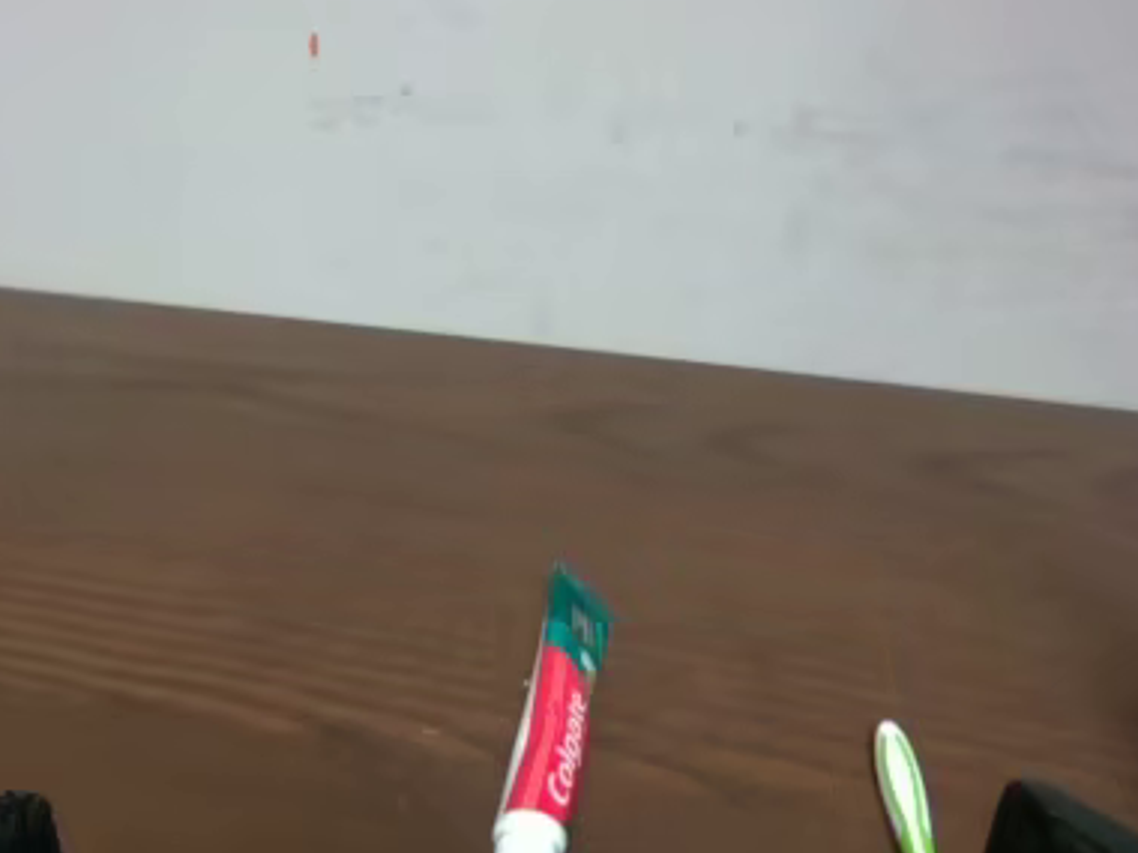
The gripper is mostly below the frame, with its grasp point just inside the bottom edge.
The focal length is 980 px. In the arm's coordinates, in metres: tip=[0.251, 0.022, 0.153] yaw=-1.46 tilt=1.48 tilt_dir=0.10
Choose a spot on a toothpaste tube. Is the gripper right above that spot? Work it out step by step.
Toothpaste tube: pixel (549, 743)
Spot straight below the gripper: below the picture
Gap right in the picture ≈ 0.028 m
Gap up in the picture ≈ 0.157 m
Picture right, in the arm's axes = (cos(yaw), sin(yaw)) = (cos(-1.46), sin(-1.46)) = (0.111, -0.994)
Picture up, in the arm's axes = (-sin(yaw), cos(yaw)) = (0.994, 0.111)
Move = gap right * picture right + gap up * picture up = 0.028 * (0.111, -0.994) + 0.157 * (0.994, 0.111) = (0.159, -0.010) m
New position = tip + move = (0.251, 0.022) + (0.159, -0.010) = (0.410, 0.012) m
Length of the move = sqrt(0.159^2 + (-0.010)^2) = 0.159 m
Lined up (within 0.02 m)? 0.159 >= 0.02, so no
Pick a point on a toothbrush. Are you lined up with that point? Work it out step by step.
Toothbrush: pixel (890, 770)
Spot straight below the gripper: below the picture
Gap right in the picture ≈ 0.142 m
Gap up in the picture ≈ 0.161 m
Picture right, in the arm's axes = (cos(yaw), sin(yaw)) = (cos(-1.46), sin(-1.46)) = (0.111, -0.994)
Picture up, in the arm's axes = (-sin(yaw), cos(yaw)) = (0.994, 0.111)
Move = gap right * picture right + gap up * picture up = 0.142 * (0.111, -0.994) + 0.161 * (0.994, 0.111) = (0.176, -0.123) m
New position = tip + move = (0.251, 0.022) + (0.176, -0.123) = (0.427, -0.101) m
Length of the move = sqrt(0.176^2 + (-0.123)^2) = 0.215 m
Lined up (within 0.02 m)? 0.215 >= 0.02, so no
